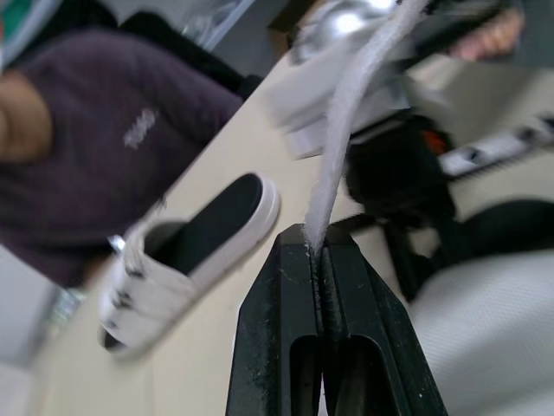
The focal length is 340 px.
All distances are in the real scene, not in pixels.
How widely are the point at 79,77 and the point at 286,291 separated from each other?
2.131 ft

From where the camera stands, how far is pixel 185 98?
24.67 inches

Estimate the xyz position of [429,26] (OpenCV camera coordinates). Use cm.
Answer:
(5.1, -6.0, 11.2)

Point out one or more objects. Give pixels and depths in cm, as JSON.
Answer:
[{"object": "strap", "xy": [347, 120], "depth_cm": 7.5}]

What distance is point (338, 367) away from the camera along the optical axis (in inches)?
2.41

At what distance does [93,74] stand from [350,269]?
642 mm

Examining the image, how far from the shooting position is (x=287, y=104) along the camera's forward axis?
11.8cm

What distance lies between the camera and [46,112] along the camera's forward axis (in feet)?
1.897

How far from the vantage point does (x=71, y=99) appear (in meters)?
0.578

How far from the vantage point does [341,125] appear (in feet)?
0.246

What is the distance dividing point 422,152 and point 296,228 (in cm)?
8.7

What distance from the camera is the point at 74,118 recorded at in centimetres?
58.9

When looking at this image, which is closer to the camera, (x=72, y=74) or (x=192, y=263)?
(x=192, y=263)

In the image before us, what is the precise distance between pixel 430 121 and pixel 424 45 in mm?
46

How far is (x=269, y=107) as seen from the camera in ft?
0.394

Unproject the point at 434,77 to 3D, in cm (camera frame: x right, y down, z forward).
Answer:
(13.1, -10.8, 28.2)

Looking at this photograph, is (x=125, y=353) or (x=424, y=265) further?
(x=125, y=353)

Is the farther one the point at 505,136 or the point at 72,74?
the point at 72,74
